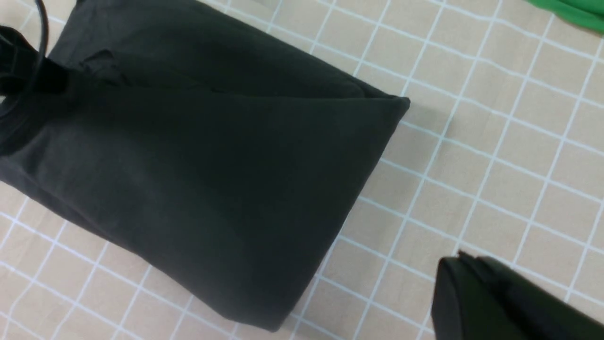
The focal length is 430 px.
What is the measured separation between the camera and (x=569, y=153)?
366 mm

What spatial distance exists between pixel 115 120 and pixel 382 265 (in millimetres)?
282

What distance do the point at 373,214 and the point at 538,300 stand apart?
11.29 inches

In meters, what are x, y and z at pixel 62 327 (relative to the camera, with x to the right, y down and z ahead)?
(-0.227, 0.136, 0.392)

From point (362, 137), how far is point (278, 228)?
10.9cm

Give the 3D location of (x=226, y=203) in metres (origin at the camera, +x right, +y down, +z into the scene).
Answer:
(-0.073, 0.022, 0.374)

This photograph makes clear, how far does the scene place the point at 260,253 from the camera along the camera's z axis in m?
0.366

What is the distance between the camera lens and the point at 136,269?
39.5cm

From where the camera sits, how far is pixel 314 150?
1.245 feet

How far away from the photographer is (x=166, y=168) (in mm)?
397

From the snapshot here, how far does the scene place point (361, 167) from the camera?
1.242 ft

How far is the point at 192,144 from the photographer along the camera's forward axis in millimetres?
400

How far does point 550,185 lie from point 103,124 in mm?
407

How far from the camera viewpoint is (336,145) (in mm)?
379

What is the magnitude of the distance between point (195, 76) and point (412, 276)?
0.895ft

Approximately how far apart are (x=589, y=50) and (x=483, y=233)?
190 millimetres

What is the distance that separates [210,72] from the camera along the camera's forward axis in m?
0.412

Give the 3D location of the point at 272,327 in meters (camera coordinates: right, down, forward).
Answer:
(-0.033, 0.128, 0.368)
